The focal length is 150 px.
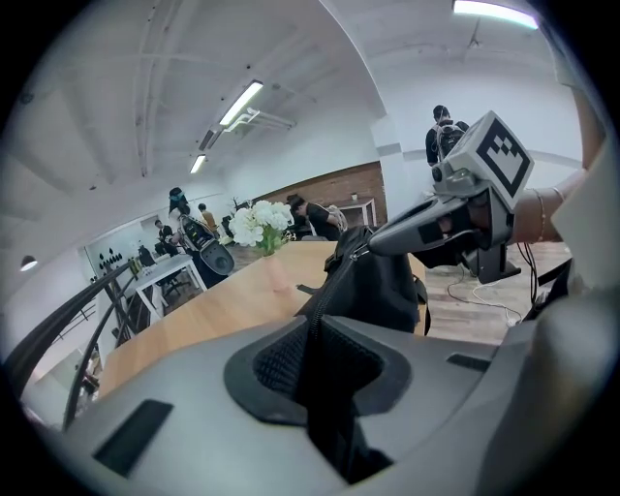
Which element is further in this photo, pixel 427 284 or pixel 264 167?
pixel 264 167

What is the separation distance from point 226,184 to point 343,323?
6.129 meters

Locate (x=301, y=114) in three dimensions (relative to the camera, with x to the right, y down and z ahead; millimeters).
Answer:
(-198, -2948, 2588)

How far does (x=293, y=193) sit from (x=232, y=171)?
263.7cm

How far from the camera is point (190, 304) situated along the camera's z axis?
494 millimetres

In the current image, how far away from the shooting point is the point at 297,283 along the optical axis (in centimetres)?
49.3

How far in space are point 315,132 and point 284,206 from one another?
3.290 meters

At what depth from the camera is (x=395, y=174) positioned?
2215 millimetres

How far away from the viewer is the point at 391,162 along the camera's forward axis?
84.56 inches

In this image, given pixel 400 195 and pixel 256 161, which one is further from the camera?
pixel 256 161

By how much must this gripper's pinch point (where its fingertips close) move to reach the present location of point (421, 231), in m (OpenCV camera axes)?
(0.094, -0.068, 0.006)

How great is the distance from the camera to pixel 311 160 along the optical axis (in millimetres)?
2999

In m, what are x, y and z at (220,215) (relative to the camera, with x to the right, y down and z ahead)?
(-3.280, -1.158, 4.771)

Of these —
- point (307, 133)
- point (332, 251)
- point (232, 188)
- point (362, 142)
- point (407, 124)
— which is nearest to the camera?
point (332, 251)

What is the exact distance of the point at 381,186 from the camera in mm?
2569

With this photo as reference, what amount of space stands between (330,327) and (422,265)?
48.5 cm

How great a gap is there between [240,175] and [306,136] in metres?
2.631

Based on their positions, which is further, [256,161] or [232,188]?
[232,188]

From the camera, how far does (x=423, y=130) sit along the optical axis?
63.98 inches

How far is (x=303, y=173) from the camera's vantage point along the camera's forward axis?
3234 millimetres

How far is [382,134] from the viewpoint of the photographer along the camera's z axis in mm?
1928

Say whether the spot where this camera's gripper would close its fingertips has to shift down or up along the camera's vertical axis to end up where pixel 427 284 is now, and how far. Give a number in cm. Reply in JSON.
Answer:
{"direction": "down", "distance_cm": 32.6}

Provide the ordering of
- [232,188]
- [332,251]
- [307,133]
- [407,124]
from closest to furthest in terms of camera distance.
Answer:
[332,251] < [407,124] < [307,133] < [232,188]

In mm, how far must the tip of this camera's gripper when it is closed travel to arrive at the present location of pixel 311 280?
386

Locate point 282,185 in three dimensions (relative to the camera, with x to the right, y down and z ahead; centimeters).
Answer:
(-74.6, -163.4, 365.3)

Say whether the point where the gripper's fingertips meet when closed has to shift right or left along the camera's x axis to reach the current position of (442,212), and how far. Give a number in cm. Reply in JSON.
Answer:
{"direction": "right", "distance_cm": 11.1}

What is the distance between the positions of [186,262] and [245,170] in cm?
370.5
